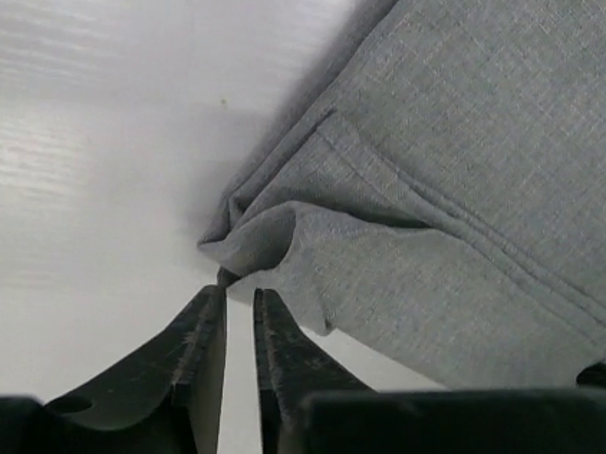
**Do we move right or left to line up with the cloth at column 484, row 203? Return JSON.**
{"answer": "right"}

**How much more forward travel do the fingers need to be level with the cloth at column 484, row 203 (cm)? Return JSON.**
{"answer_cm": 8.3}

